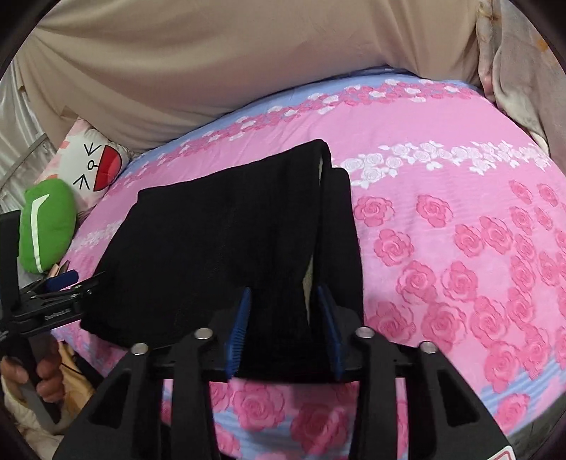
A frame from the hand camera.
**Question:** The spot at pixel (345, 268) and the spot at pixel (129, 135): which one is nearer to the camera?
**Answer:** the spot at pixel (345, 268)

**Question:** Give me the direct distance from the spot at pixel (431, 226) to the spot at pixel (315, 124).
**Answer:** That's roughly 0.265 metres.

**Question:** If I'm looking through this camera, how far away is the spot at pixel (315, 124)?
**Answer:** Roughly 0.331 metres from the viewpoint.

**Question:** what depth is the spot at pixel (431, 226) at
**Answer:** About 0.149 metres.

